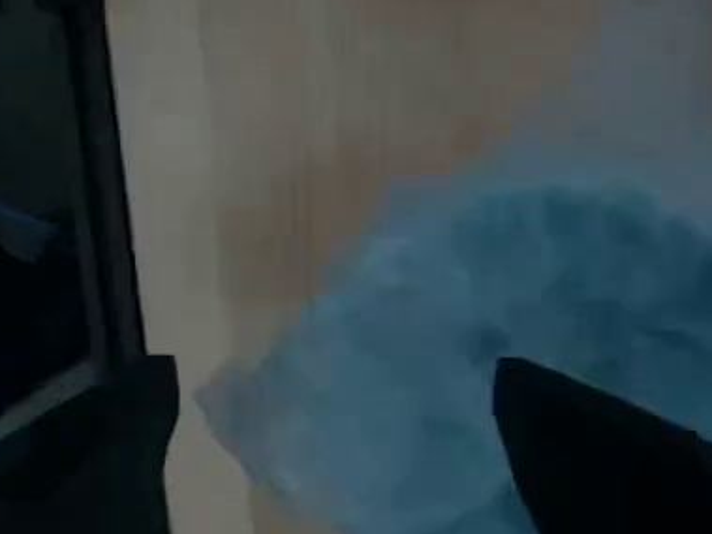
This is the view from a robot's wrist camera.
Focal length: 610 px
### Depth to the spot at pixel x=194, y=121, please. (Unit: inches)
about 8.1 inches

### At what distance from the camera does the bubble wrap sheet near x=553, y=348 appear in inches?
about 8.6 inches

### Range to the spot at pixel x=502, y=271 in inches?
about 8.4 inches

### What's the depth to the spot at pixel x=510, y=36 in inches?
about 8.1 inches

